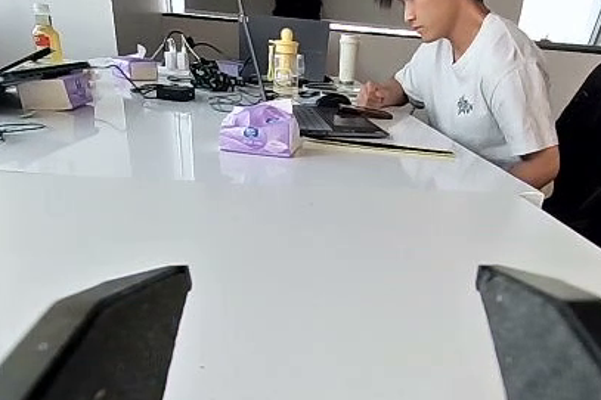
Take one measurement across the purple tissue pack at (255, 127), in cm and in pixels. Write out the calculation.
Physical span: about 10.7 cm
Opposite edges: (222, 124), (298, 132)
Apparent span = sqrt((298 - 222)^2 + (132 - 124)^2) = 76 px
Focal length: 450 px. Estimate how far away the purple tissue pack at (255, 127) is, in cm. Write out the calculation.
Distance from the camera = focal length * physical span / apparent span = 450 * 10.7 / 76 = 63.4 cm
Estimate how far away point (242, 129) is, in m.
0.63
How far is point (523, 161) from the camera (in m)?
0.93
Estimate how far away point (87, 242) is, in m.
0.35
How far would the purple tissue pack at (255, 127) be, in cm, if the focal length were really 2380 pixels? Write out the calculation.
Distance from the camera = focal length * physical span / apparent span = 2380 * 10.7 / 76 = 335.1 cm
